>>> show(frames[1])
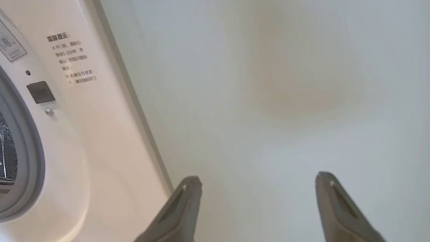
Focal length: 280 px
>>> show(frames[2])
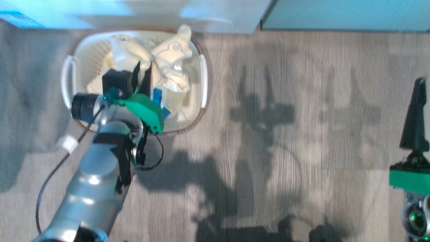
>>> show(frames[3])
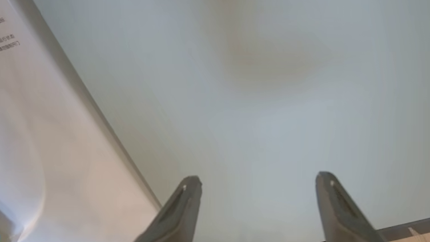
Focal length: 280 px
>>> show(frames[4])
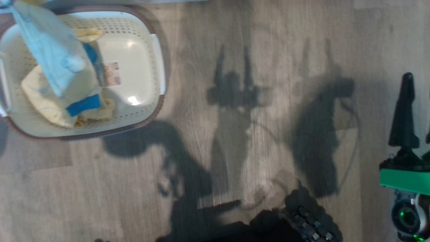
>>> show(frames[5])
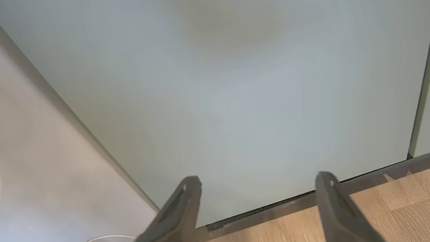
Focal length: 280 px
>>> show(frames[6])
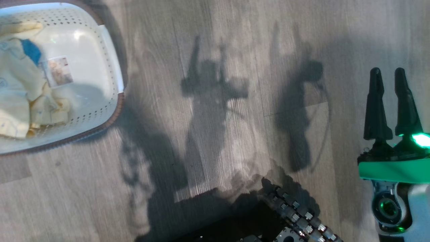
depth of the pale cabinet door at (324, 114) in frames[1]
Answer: Around 27.4 centimetres
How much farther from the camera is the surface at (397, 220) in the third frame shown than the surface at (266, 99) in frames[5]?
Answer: 7.8 centimetres
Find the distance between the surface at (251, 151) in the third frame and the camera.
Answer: Around 33.8 centimetres
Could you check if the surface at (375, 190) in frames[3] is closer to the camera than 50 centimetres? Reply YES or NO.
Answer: YES
